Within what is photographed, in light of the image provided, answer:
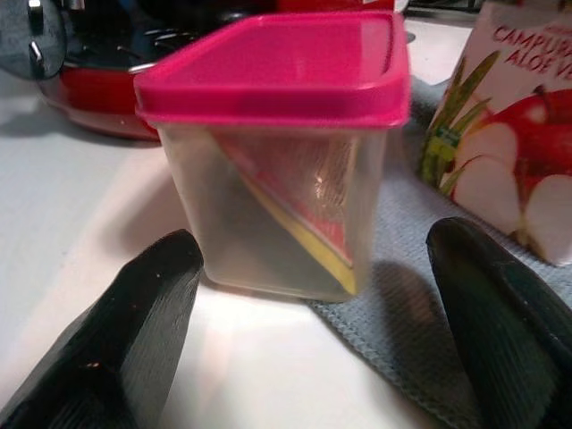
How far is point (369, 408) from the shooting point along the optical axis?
0.09 m

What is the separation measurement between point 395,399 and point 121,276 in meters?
0.07

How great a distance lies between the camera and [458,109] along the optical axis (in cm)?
14.0

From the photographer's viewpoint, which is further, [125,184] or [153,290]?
[125,184]

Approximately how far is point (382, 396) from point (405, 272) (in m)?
0.04

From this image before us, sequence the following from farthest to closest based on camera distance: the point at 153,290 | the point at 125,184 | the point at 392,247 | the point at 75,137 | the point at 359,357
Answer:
1. the point at 75,137
2. the point at 125,184
3. the point at 392,247
4. the point at 359,357
5. the point at 153,290

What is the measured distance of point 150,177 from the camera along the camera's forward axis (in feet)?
0.61

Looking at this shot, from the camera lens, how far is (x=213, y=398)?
0.09m

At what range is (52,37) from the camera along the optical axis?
0.20 metres

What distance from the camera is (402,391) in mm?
88

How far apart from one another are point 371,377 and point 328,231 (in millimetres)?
38

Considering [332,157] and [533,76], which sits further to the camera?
[533,76]

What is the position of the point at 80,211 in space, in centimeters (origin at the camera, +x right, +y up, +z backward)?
(-9.5, 0.3, -16.6)

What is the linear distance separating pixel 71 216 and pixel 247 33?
0.363ft

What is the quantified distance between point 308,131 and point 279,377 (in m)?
0.06

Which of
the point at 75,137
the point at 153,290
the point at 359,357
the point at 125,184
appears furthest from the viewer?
the point at 75,137

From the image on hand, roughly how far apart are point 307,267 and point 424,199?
0.236ft

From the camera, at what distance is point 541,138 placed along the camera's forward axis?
11.4 cm

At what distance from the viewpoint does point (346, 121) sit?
0.07 meters

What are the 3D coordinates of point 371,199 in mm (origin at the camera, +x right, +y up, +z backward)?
(21, 4, -94)

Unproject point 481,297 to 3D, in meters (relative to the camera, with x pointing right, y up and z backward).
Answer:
(0.039, -0.016, -0.073)

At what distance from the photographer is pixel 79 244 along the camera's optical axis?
14.7cm

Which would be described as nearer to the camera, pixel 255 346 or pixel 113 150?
pixel 255 346
